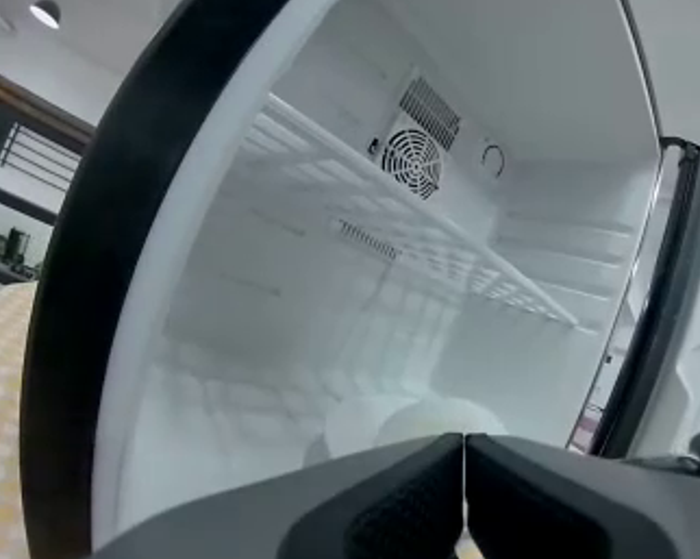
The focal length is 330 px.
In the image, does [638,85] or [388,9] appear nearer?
[638,85]

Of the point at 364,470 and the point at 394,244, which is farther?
the point at 394,244

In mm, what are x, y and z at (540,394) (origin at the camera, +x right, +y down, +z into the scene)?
(207, 134, 314)

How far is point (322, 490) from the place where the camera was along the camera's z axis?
7.3 cm

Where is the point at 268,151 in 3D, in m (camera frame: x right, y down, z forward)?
(-0.048, -0.071, 0.184)

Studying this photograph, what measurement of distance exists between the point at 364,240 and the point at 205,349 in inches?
7.27

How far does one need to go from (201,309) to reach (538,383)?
0.351 metres

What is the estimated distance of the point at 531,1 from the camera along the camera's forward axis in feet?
0.652

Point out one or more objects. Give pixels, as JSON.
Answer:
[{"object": "pale plate", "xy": [396, 427]}]

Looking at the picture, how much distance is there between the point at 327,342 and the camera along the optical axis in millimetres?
356

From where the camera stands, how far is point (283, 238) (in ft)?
1.016

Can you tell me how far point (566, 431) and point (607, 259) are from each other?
202mm

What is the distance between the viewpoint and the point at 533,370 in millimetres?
329

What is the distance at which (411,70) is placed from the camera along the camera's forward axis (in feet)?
1.059

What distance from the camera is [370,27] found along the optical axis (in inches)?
11.40

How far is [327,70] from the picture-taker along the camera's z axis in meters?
0.285

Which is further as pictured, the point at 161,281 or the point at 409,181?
the point at 409,181

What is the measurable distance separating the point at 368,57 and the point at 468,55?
0.364ft
